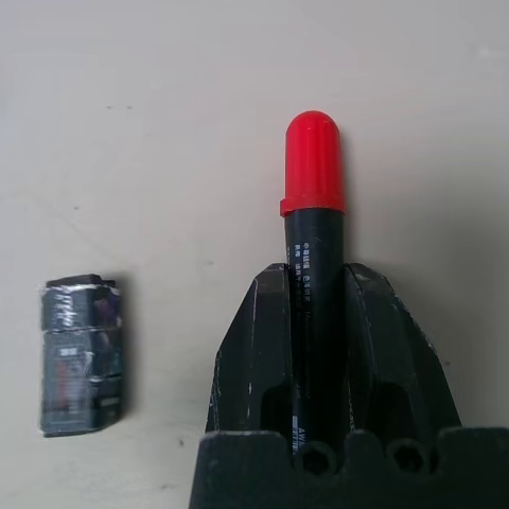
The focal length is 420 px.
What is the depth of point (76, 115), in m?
0.143
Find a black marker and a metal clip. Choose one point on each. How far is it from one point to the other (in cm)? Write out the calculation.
Black marker: pixel (310, 264), depth ≈ 11.5 cm
Metal clip: pixel (81, 355), depth ≈ 11.3 cm
Difference in the image plane ≈ 6.7 cm
Depth difference = 11.5 − 11.3 = 0.2 cm
Total distance = √(difference in the image plane² + depth difference²) = √(6.7² + 0.2²) = 6.7 cm
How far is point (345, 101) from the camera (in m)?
0.142
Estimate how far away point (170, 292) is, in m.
0.129
